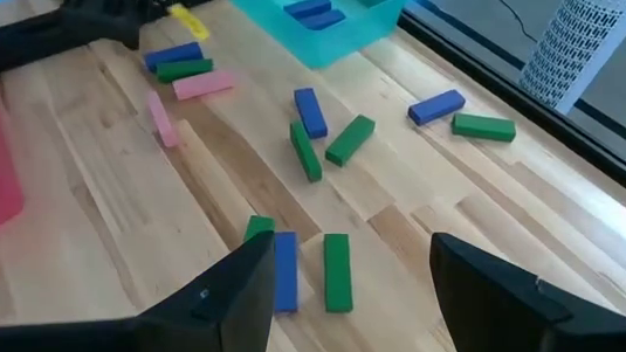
Q: Is distance camera to the spot at (145, 40) smaller than 40 centimetres? Reply YES or NO.
A: NO
Q: Camera-wise, the spot at (352, 13) or the spot at (564, 50), which is closer?
A: spot at (352, 13)
Q: Could you check if the spot at (275, 212) is closer to the camera than 90 centimetres? Reply YES or NO.
A: YES
